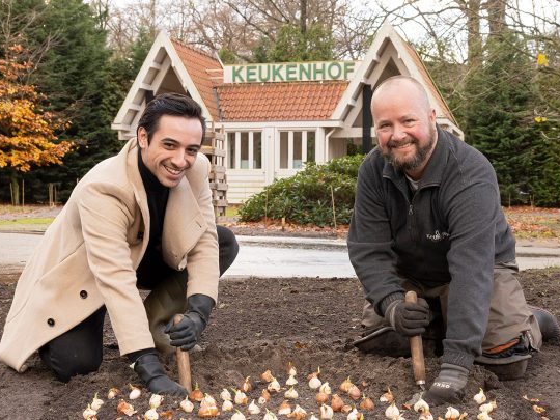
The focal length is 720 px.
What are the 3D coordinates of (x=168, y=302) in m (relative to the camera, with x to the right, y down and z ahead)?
(-0.64, 0.53, 4.15)

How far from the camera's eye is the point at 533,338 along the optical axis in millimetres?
3800

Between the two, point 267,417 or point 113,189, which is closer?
point 267,417

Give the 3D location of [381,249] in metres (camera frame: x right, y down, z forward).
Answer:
(0.52, 0.20, 3.70)

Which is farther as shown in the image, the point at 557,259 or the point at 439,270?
the point at 557,259

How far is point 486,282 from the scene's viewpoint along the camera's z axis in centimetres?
330

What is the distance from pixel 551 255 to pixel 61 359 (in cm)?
787

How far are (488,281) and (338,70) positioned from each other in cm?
2019

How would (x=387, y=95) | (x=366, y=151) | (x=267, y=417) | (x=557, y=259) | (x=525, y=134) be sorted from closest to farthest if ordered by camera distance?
(x=267, y=417)
(x=387, y=95)
(x=557, y=259)
(x=366, y=151)
(x=525, y=134)

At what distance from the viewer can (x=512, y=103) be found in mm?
27205

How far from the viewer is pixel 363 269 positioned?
3.69 meters

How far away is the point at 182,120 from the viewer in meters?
3.43

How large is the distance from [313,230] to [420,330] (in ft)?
35.2

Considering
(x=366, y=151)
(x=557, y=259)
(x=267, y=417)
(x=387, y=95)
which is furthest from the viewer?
(x=366, y=151)

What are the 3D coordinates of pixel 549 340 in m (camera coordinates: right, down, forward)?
(1.65, 0.80, 4.37)

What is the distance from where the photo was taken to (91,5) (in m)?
36.0

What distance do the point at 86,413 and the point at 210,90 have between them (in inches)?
846

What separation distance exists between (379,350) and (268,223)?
11.5 m

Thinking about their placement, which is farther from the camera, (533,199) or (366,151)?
(533,199)

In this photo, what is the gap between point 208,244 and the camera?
381 cm

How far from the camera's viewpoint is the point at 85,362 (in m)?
3.67

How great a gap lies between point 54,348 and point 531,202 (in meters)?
25.9

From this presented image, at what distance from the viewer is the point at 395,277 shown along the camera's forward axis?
12.0ft
